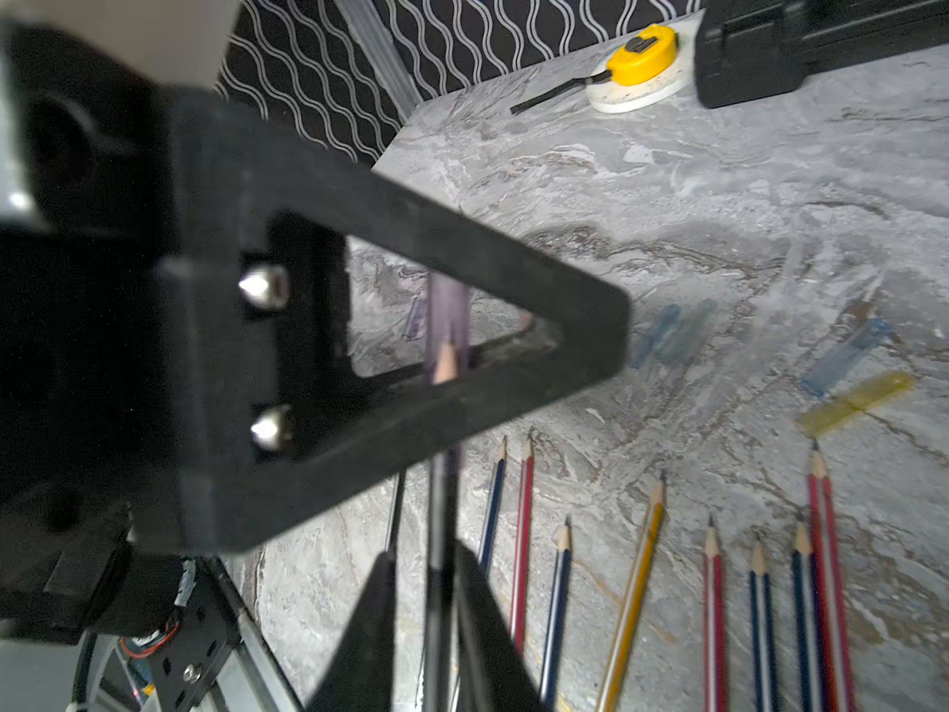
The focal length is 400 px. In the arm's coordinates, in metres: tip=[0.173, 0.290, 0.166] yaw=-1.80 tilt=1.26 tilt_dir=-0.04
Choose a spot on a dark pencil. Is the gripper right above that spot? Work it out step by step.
Dark pencil: at (548, 676)
Where the gripper would land: (431, 575)
Offset right in the image: about 0.030 m
Offset up in the image: about -0.021 m
Image right, in the arm's axes = (cos(yaw), sin(yaw)) = (cos(-1.80), sin(-1.80)) = (-0.227, -0.974)
Image up, in the arm's axes = (-sin(yaw), cos(yaw)) = (0.974, -0.227)
Move = offset right * image right + offset up * image up = 0.030 * (-0.227, -0.974) + (-0.021) * (0.974, -0.227) = (-0.027, -0.024) m
Goal = tip + move = (0.173, 0.290) + (-0.027, -0.024) = (0.146, 0.266) m
Distance to move = sqrt((-0.027)^2 + (-0.024)^2) = 0.036 m
Lined up (within 0.02 m)? 0.036 >= 0.02, so no
